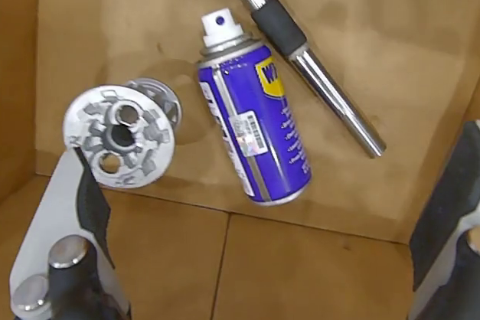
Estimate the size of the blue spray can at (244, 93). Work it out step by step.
Actual span ≈ 12.2 cm
Edge pixels: (215, 11), (283, 203)
Span in the image = sqrt((283 - 215)^2 + (203 - 11)^2) = 204 px
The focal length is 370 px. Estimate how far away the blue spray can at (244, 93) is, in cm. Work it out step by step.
Distance = focal length * actual span / span in the image = 370 * 12.2 / 204 = 22.1 cm
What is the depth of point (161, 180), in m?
0.261
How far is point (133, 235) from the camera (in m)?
0.228
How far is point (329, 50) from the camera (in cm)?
24.0
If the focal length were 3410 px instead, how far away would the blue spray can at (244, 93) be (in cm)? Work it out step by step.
Distance = focal length * actual span / span in the image = 3410 * 12.2 / 204 = 203.9 cm
